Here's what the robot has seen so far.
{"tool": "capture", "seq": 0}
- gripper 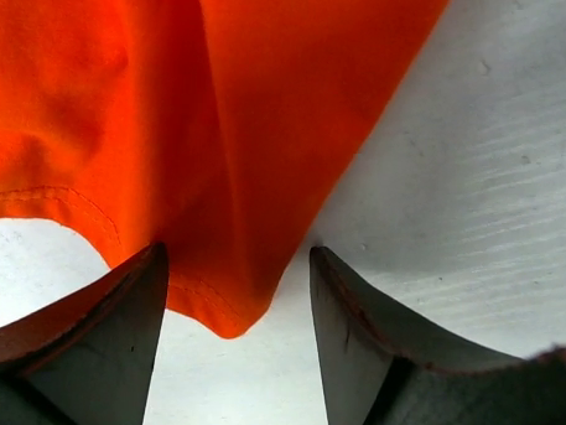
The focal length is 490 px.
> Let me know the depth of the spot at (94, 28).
103mm
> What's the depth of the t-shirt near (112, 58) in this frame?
107mm
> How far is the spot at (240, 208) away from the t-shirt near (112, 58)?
47mm
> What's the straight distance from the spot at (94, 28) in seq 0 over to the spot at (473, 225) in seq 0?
105mm
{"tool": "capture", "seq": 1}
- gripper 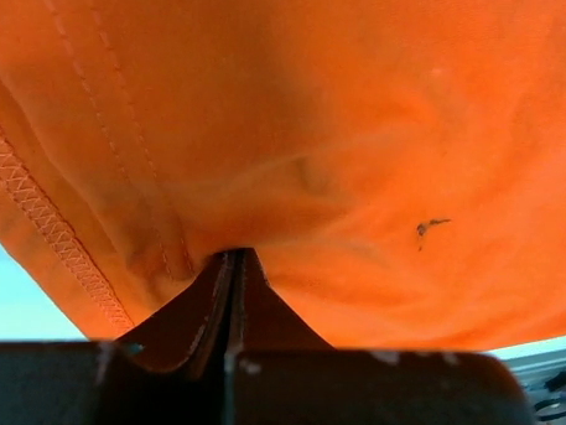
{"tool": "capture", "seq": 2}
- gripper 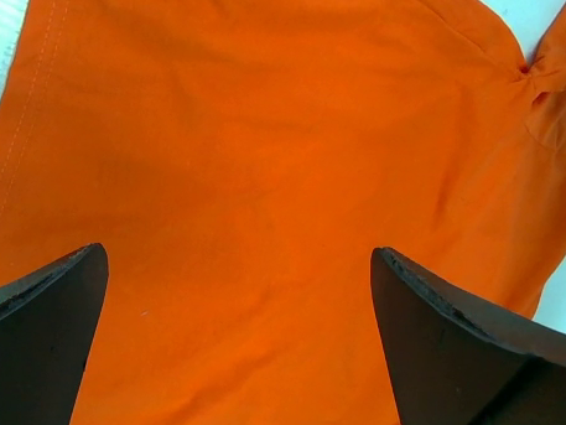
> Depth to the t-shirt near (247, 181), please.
321mm
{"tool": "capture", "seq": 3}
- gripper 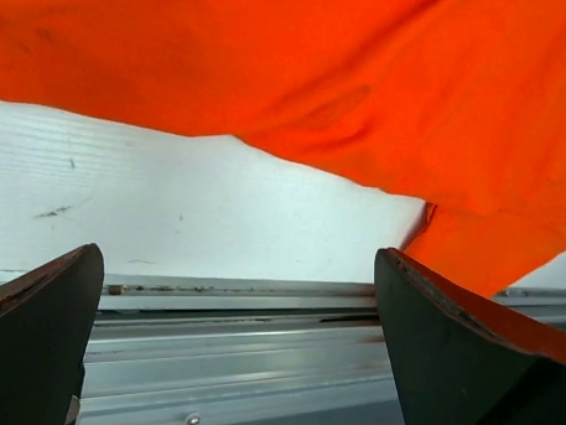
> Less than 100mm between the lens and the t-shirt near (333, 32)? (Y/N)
N
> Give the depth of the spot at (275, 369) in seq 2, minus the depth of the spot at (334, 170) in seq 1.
260mm
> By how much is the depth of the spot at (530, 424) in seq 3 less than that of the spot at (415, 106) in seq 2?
317mm
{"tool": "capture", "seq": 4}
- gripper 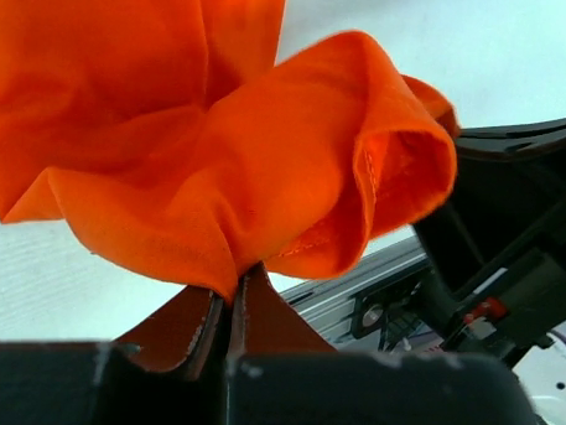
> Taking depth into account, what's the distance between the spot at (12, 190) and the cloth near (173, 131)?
87mm
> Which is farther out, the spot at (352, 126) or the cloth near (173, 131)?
The cloth near (173, 131)
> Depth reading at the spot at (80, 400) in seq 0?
78mm
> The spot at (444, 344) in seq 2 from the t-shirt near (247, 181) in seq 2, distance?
237mm
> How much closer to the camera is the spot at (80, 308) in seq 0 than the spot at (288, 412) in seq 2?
307mm
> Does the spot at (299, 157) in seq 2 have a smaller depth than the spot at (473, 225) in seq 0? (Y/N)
N
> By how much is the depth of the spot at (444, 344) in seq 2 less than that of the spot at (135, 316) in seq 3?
224mm
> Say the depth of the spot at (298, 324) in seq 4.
87mm
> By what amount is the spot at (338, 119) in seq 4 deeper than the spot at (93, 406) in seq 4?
111mm
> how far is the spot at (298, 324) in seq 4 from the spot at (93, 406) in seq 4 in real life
58mm
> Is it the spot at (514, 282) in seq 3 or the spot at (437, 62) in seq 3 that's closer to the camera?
The spot at (437, 62) in seq 3
